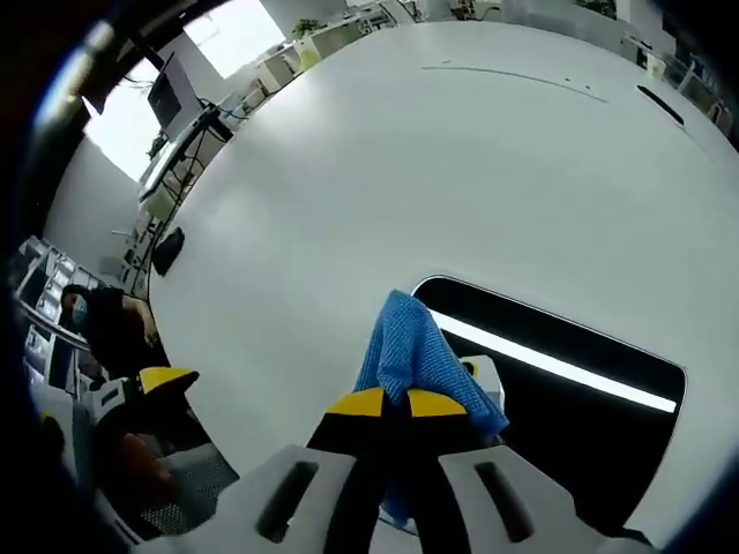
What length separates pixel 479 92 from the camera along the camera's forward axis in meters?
0.216

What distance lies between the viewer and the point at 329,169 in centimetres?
23.0

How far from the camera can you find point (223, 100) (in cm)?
256.8

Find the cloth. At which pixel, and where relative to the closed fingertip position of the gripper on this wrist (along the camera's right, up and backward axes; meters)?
(407, 352), offset (0.000, 0.023, 0.021)

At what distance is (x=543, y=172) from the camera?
151 mm

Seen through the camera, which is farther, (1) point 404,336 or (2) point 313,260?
(2) point 313,260

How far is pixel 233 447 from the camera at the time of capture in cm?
14.8

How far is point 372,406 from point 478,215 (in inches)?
5.43

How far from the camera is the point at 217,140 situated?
63.3 cm

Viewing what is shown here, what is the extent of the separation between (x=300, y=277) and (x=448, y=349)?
0.422 ft

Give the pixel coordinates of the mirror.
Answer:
(577, 404)

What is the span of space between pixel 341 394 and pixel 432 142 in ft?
0.729

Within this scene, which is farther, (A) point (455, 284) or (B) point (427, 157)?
(B) point (427, 157)

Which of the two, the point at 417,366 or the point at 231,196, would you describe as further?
the point at 231,196

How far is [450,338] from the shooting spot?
0.428 ft

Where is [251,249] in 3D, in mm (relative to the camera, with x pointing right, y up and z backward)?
(-136, 32, -224)

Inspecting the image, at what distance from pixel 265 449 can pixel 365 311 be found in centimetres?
14.0

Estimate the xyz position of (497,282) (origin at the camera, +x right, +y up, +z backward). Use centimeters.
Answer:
(6.9, -0.1, -13.5)

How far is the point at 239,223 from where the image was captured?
0.253 meters
